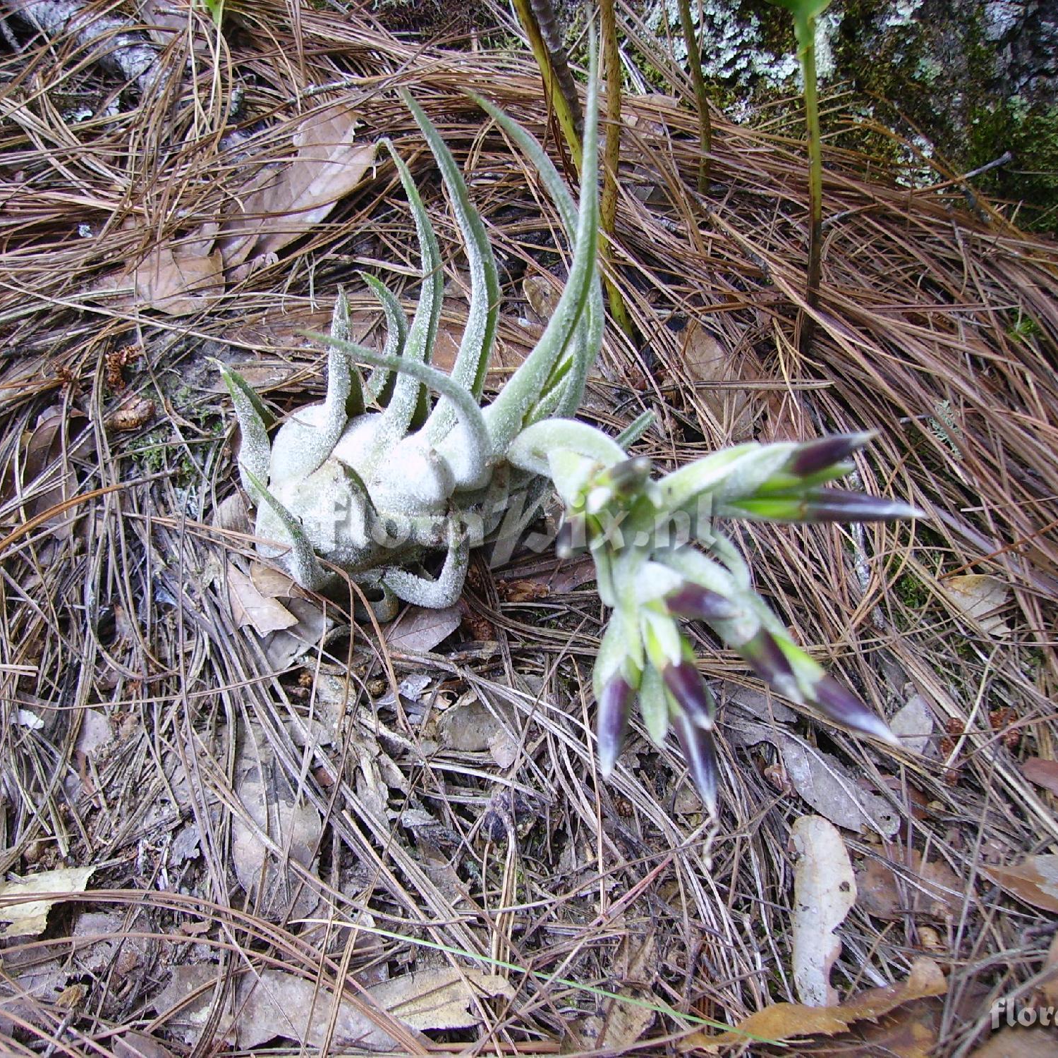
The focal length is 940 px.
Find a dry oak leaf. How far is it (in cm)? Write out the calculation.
Location: (827, 1016)
Edges: (686, 1047), (943, 979)
Apparent size = √((943 − 686)² + (1047 − 979)²) = 266 px
Actual size ≈ 8.0 cm
Distance = focal length × actual size ÷ apparent size = 940 × 8.0 ÷ 266 = 28.3 cm
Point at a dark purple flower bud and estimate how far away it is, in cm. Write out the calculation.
Location: (854, 506)
Edges: (805, 503), (920, 512)
Apparent size = √((920 − 805)² + (512 − 503)²) = 115 px
Actual size ≈ 2.8 cm
Distance = focal length × actual size ÷ apparent size = 940 × 2.8 ÷ 115 = 22.9 cm
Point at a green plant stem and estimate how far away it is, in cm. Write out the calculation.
Location: (813, 178)
Edges: (805, 350), (807, 14)
Apparent size = √((807 − 805)² + (350 − 14)²) = 336 px
Actual size ≈ 12.0 cm
Distance = focal length × actual size ÷ apparent size = 940 × 12.0 ÷ 336 = 33.6 cm
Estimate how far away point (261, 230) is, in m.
0.42
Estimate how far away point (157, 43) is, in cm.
46.0
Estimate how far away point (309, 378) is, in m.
0.39
